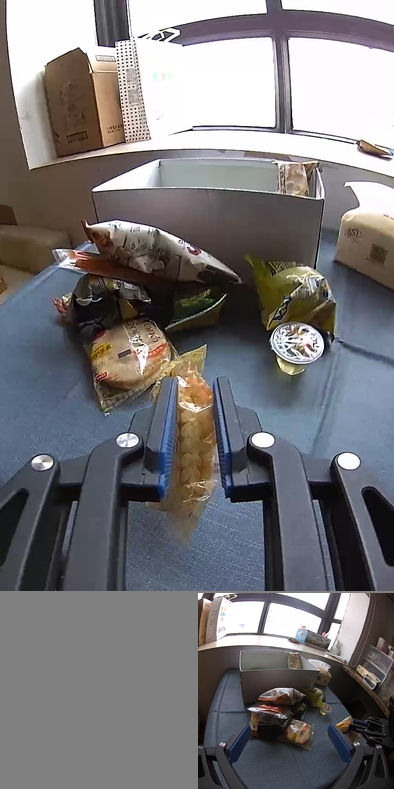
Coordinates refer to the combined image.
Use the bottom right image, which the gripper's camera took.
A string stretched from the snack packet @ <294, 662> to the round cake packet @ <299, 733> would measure 0.314 m.
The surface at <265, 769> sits 0.143 m from the camera.
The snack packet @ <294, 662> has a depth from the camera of 0.423 m.
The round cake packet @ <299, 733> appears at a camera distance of 0.230 m.
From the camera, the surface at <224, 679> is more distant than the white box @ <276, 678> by 0.050 m.
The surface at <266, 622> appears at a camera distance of 0.753 m.
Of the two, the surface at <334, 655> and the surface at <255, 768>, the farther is the surface at <334, 655>.
